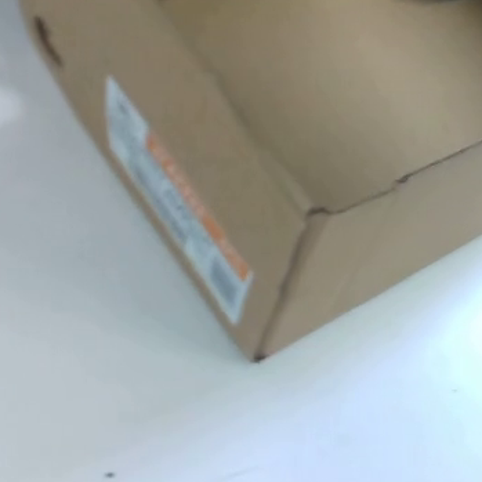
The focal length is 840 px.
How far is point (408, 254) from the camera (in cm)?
37.6
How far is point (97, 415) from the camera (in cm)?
35.7
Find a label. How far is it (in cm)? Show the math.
Location: (174, 206)
Edges: (105, 103), (245, 303)
Size in pixels = √((245 - 105)² + (303 - 103)²) = 244 px
Real size ≈ 10.8 cm
Depth = focal length · real size / size in pixels = 840 · 10.8 / 244 = 37.2 cm
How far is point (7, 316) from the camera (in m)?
0.367
